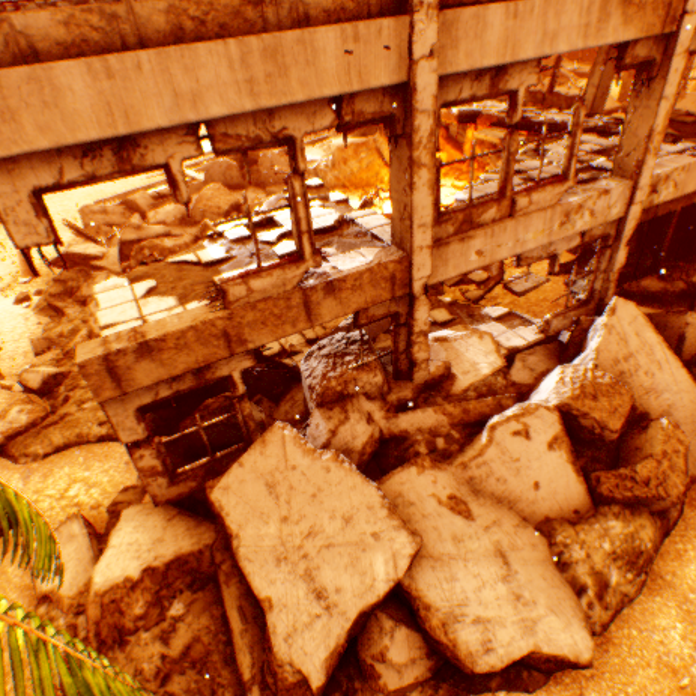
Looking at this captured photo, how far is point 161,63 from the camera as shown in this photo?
4.76 meters

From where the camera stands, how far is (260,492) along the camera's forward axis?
6686 millimetres

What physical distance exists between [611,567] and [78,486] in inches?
372

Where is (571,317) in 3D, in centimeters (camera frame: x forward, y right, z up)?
(1060, 493, 65)

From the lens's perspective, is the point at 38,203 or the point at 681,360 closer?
the point at 38,203

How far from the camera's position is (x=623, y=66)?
774 cm

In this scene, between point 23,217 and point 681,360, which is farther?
point 681,360

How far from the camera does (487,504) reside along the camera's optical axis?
763cm

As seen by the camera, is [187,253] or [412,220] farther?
[187,253]

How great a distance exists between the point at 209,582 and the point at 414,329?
5042 millimetres

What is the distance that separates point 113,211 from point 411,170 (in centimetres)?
1794

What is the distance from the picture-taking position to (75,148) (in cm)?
486

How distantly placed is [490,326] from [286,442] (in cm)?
587

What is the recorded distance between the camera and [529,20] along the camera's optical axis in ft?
21.0

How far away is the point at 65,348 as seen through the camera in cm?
1305

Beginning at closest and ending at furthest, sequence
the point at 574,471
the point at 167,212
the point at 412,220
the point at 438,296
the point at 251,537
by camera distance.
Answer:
1. the point at 251,537
2. the point at 412,220
3. the point at 574,471
4. the point at 438,296
5. the point at 167,212

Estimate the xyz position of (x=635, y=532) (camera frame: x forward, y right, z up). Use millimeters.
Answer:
(7180, 4313, -2781)

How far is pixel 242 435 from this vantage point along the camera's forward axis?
28.0 ft

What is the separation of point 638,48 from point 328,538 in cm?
880

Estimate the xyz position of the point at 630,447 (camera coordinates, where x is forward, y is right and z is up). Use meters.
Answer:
(8.12, 4.78, -1.68)

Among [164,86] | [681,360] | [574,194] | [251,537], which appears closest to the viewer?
[164,86]

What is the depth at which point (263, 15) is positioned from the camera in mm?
5073

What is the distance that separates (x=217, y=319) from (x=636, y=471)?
6.84 m
